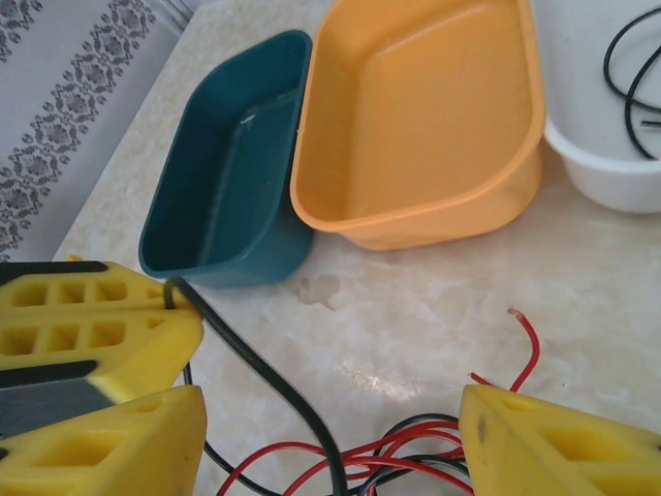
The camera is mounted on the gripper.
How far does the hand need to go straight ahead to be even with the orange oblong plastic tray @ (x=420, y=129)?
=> approx. 0.265 metres
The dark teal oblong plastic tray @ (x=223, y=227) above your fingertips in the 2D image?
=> yes
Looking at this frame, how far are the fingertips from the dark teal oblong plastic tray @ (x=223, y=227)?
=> approx. 0.341 metres
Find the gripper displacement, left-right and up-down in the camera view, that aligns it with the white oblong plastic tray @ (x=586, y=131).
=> 0.160 metres right / 0.031 metres up
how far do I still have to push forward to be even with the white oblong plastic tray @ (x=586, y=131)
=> approx. 0.191 metres
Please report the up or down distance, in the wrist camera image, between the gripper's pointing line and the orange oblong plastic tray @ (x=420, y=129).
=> 0.020 metres up
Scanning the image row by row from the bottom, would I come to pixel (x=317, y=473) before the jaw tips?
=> yes
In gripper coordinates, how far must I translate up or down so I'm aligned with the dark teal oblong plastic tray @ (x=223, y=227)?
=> 0.084 metres down
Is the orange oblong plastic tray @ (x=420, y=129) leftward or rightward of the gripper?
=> right
